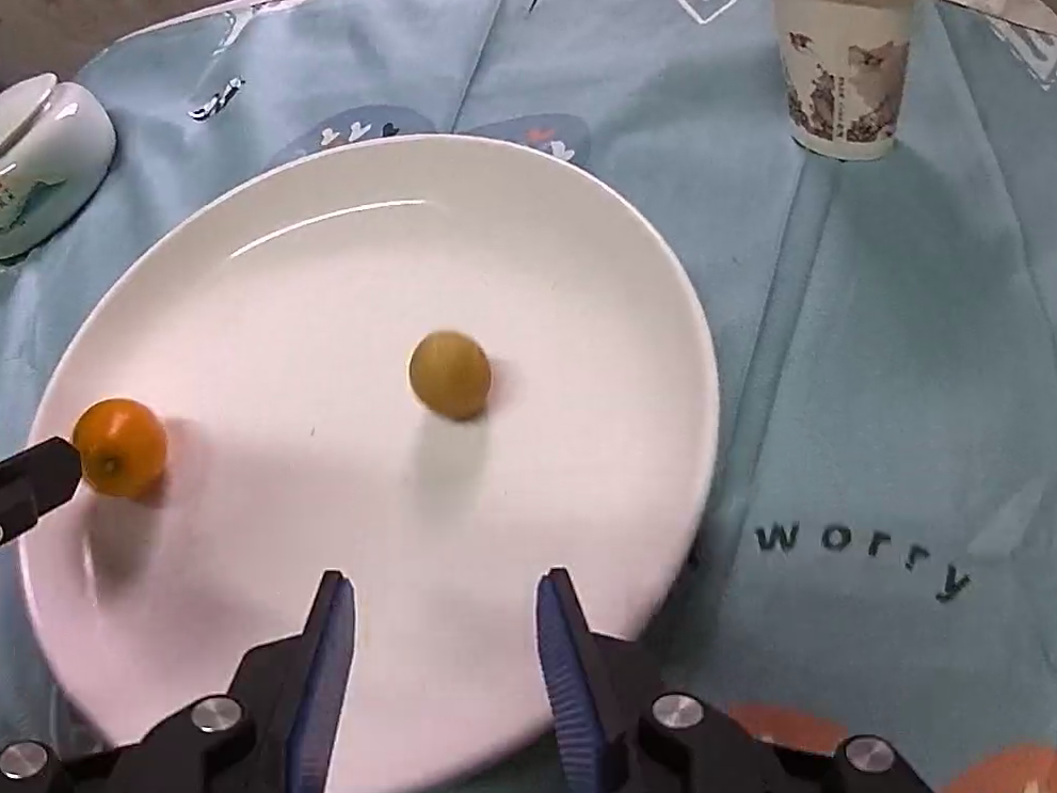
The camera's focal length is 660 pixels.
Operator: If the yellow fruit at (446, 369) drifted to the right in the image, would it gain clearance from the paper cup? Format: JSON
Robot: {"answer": "no"}
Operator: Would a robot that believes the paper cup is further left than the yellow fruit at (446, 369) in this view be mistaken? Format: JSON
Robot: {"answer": "yes"}
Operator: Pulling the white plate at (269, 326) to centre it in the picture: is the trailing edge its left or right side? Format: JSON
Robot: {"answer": "left"}
